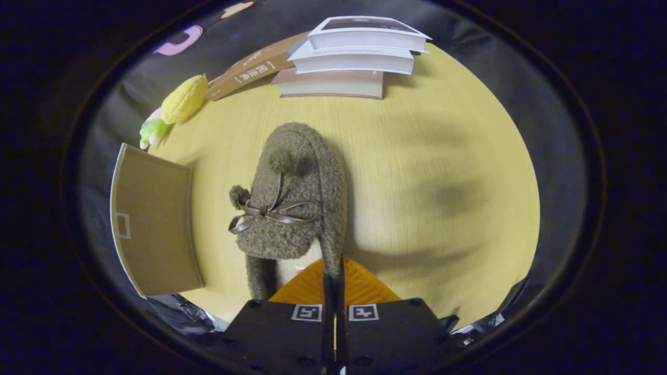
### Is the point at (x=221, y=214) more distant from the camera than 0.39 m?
no

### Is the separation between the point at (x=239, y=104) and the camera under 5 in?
no

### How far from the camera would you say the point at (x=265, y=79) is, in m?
0.263 m

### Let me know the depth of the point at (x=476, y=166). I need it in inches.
6.4 in

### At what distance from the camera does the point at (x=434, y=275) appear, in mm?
141 mm

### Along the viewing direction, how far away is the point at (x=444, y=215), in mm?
157 mm

